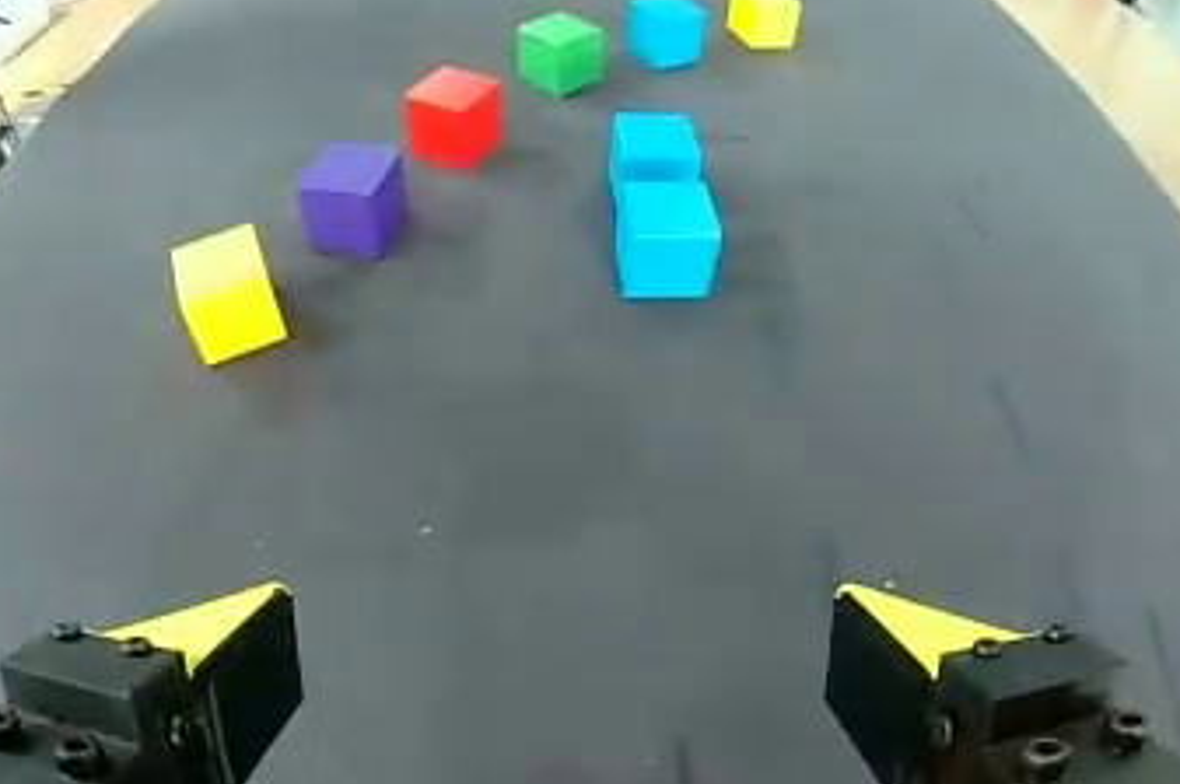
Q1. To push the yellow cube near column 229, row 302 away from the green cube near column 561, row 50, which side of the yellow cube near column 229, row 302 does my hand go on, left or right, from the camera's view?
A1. Right.

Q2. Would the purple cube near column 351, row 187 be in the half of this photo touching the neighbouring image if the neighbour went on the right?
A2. No.

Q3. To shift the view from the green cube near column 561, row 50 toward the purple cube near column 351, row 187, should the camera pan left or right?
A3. Left.

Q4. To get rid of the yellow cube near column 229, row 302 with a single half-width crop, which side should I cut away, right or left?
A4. Left.

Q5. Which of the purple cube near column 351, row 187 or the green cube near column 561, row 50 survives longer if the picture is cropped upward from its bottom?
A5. The green cube.

